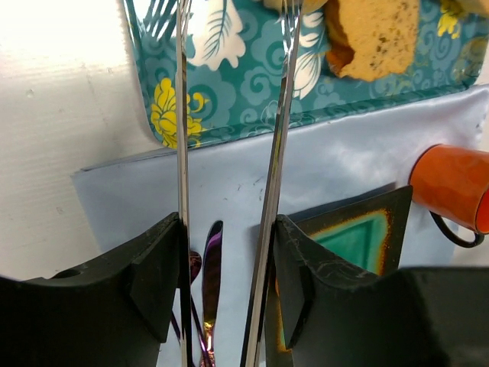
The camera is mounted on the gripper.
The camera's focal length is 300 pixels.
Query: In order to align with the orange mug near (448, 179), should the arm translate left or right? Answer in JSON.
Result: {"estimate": "right"}
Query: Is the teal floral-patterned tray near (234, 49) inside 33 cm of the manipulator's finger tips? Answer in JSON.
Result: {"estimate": true}
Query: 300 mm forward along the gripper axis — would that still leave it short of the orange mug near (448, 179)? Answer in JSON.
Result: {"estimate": false}
